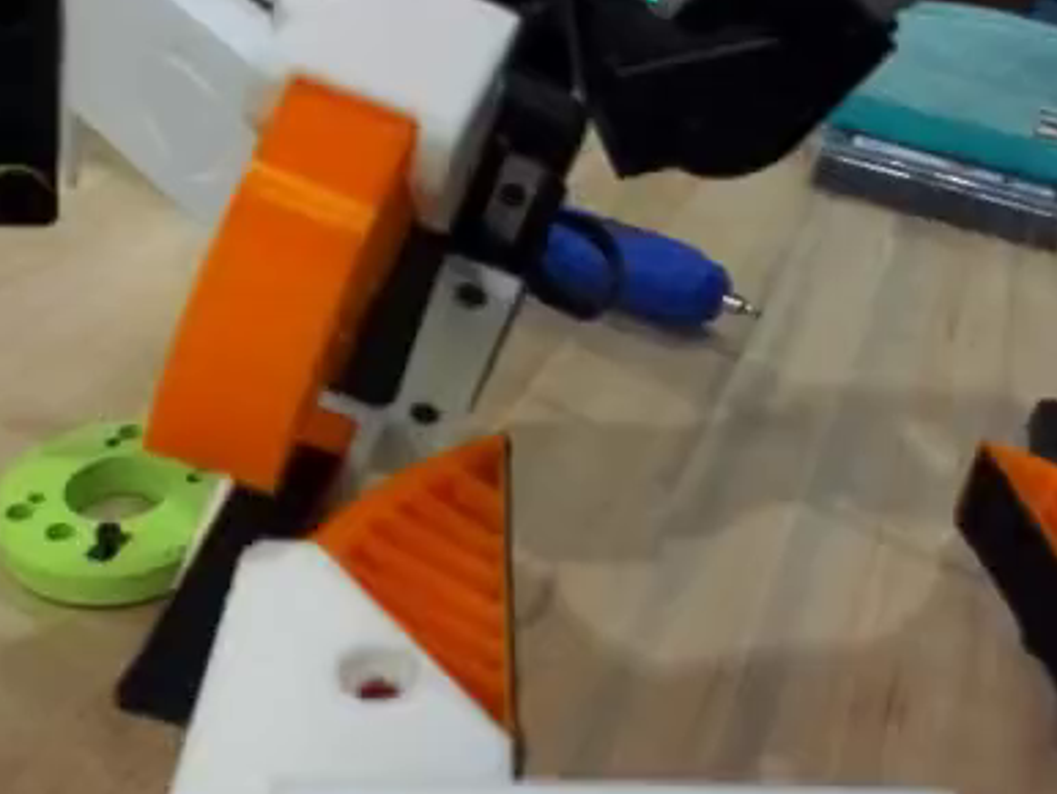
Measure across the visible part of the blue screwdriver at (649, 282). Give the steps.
Physical size ≈ 4.9 cm
Edges: (639, 320), (664, 235)
Size in the image = √((664 − 639)² + (320 − 235)²) = 89 px
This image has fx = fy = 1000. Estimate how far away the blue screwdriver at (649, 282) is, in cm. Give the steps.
Depth = focal length × physical size / size in the image = 1000 × 4.9 / 89 = 55.1 cm
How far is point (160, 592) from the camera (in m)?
0.364
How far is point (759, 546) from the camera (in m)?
0.431
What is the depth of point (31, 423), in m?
0.435
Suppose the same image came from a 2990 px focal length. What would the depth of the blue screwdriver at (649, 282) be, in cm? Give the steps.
Depth = focal length × physical size / size in the image = 2990 × 4.9 / 89 = 164.6 cm
